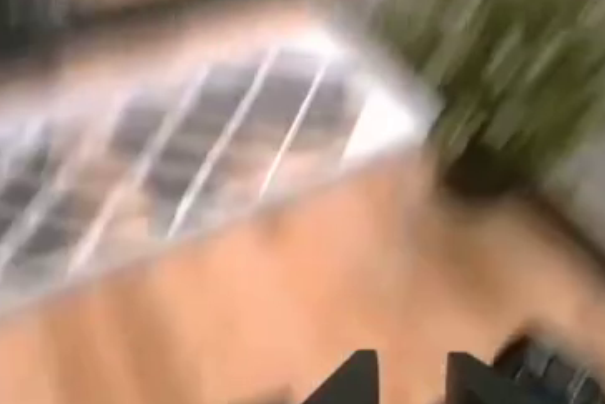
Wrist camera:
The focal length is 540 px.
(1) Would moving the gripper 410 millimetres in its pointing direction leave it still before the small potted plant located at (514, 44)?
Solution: nope
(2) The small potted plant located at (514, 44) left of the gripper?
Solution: nope
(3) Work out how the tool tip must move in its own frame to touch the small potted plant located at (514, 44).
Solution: right 75 millimetres; up 74 millimetres; forward 240 millimetres
